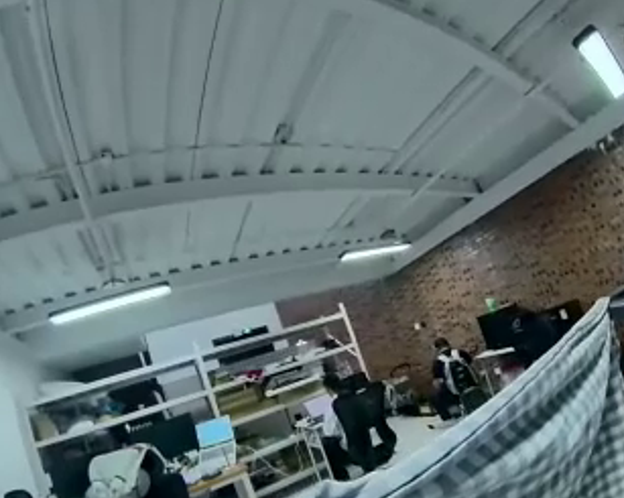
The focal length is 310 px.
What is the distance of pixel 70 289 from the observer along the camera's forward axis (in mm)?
2696

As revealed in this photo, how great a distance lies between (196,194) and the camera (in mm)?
2244

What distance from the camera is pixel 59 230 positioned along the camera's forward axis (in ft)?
5.924

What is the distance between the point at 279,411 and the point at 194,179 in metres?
2.633

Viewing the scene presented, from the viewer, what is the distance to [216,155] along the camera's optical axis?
2176 millimetres

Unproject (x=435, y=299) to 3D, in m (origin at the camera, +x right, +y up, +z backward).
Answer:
(1.934, -0.715, -4.621)

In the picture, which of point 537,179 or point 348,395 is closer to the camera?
point 348,395

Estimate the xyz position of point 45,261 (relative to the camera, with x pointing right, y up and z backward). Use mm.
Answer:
(-2277, 56, -2173)

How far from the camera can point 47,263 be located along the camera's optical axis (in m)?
2.205

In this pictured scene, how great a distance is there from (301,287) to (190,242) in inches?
75.18

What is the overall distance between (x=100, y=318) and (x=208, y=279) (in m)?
1.415

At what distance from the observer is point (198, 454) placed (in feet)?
6.866

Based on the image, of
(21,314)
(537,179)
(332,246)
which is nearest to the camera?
(21,314)

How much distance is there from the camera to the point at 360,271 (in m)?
5.028

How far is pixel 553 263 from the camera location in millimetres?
3163

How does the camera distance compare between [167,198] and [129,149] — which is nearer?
[129,149]

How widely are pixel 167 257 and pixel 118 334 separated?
122.3 centimetres

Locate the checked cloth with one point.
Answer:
(525, 458)
